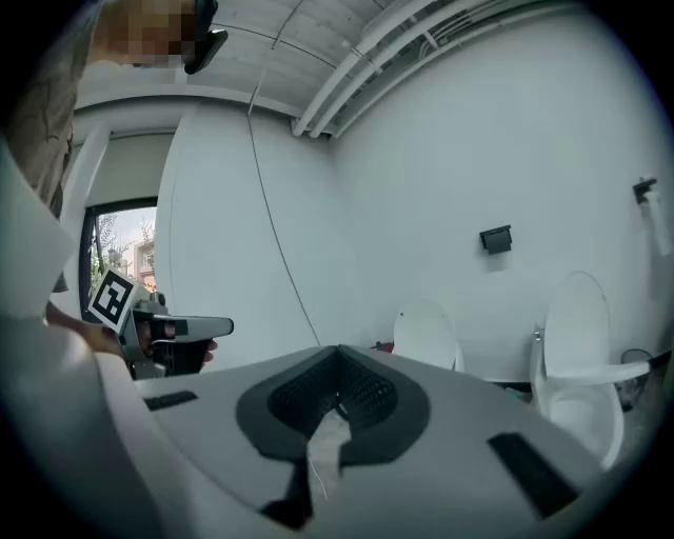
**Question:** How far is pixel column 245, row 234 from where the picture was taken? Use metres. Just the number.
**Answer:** 0.944

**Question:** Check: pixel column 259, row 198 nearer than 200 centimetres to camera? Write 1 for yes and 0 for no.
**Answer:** 1

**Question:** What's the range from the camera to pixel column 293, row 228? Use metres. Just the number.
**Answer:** 1.169

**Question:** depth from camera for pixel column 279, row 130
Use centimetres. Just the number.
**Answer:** 124.1

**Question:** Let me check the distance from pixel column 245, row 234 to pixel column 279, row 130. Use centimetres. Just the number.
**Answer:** 119.7

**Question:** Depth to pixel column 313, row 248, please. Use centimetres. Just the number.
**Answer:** 125.1

